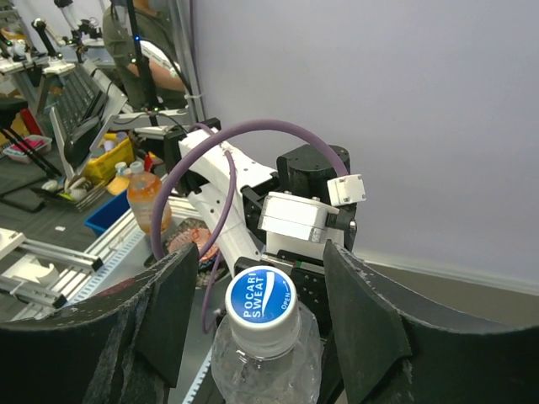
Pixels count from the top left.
Looking through the camera, the bottle near (266, 349) is about 0.135 m away.
The true length of the cap near (263, 309), not its pixel size, is 0.038 m.
The cap near (263, 309) measures 0.026 m across.
The vector from the cap near (263, 309) to the bottle near (266, 349) has a length of 0.022 m.
